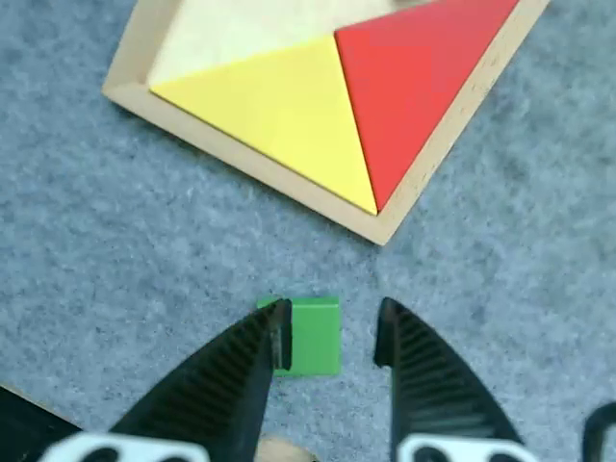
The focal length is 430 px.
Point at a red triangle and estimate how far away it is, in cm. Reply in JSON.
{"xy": [409, 60], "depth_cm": 15.2}
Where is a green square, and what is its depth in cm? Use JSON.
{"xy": [315, 320], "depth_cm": 17.9}
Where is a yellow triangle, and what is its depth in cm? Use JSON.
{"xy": [281, 101], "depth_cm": 15.4}
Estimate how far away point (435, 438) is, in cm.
7.6
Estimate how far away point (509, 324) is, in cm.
19.2
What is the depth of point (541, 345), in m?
0.195
